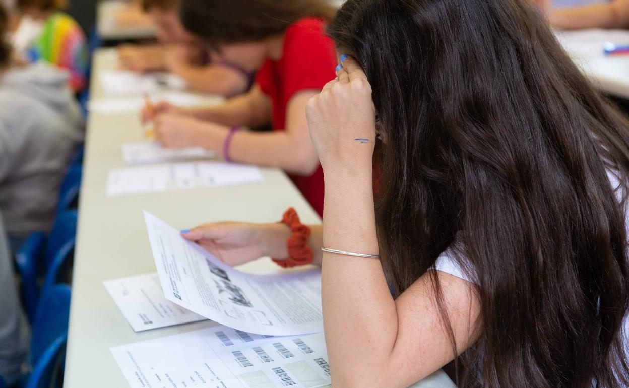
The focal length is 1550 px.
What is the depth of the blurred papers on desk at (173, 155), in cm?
253.1
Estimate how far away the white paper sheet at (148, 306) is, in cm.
178.2
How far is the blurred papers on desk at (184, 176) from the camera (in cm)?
227.5
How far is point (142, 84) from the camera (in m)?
3.877
